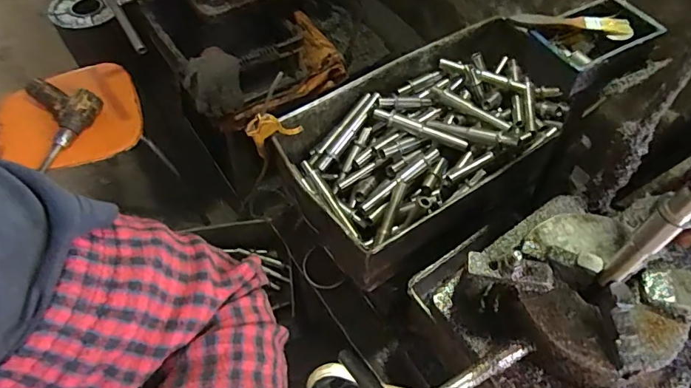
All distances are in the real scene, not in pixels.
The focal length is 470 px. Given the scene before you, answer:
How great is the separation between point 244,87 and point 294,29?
215 mm

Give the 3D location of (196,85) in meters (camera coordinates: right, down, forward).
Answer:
(-0.360, -0.265, 1.165)

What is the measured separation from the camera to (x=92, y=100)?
1.317 meters

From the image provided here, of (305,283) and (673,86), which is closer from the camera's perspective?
(673,86)

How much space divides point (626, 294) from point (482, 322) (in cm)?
17.9

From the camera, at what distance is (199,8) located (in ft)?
3.807

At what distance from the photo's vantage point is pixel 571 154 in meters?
1.011

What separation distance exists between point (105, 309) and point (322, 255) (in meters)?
0.839

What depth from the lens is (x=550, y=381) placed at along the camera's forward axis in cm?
54.7

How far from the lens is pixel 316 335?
1256 millimetres

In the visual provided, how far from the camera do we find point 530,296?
1.743ft

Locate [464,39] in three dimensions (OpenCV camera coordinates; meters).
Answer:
(0.259, -0.336, 1.005)

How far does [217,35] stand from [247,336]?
1396 mm

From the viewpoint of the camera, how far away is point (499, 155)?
0.835 m

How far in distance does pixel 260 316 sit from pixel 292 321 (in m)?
1.043

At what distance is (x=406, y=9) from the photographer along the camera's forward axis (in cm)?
232.6

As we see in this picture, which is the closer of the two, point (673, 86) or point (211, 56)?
point (673, 86)

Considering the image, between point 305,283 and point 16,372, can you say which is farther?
point 305,283

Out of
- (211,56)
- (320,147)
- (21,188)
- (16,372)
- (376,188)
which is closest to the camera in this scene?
(16,372)

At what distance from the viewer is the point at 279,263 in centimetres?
148.7

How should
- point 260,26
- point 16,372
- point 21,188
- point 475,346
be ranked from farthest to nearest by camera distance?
point 260,26
point 475,346
point 21,188
point 16,372

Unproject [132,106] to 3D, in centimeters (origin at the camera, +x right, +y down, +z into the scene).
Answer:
(-58.6, -24.4, 133.8)

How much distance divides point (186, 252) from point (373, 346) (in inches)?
30.17
